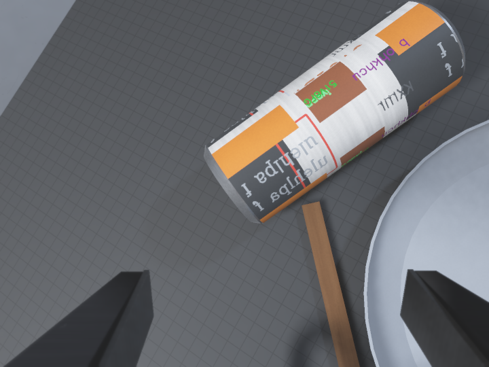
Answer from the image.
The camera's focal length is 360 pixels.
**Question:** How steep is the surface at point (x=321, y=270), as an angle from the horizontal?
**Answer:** Approx. 0°

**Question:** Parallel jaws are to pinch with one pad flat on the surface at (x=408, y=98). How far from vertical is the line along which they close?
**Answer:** Approx. 54°

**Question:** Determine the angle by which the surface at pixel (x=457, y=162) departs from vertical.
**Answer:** Approx. 64°

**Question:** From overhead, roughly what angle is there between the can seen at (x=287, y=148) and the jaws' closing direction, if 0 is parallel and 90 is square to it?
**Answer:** Approx. 34°

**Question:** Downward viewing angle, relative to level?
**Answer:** Approx. 72°

